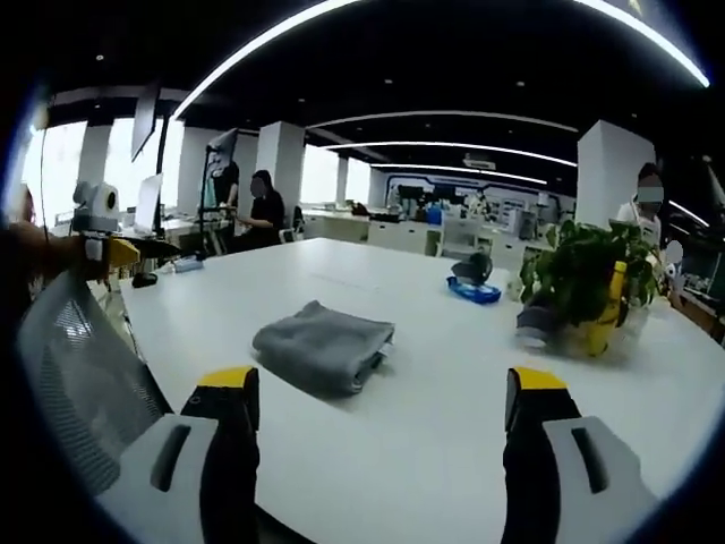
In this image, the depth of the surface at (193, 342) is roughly 12 inches.
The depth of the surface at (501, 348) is 16 inches.
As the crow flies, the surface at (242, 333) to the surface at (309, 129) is 217 inches.
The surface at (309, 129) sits 185 inches from the camera.
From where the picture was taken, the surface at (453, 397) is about 11 inches away.
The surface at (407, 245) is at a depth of 117 inches.
